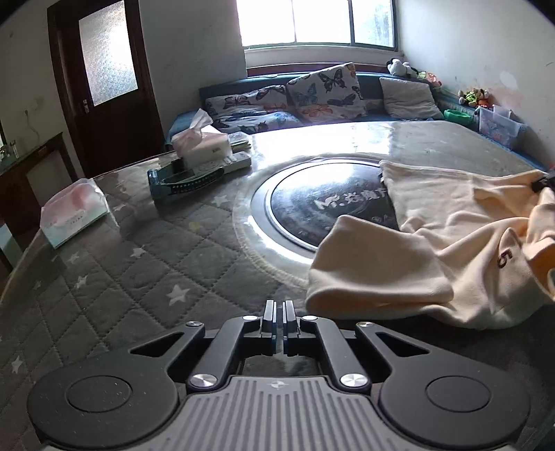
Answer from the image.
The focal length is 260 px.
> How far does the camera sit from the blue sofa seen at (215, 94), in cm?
165.0 cm, roughly.
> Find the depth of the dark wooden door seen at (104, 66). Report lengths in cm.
About 147.5 cm.
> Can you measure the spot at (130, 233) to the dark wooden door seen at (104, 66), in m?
The distance is about 2.395 m.
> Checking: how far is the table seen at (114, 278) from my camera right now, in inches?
Approximately 9.5 in.
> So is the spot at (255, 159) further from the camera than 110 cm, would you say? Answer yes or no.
No.
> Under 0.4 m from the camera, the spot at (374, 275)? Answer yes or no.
Yes.
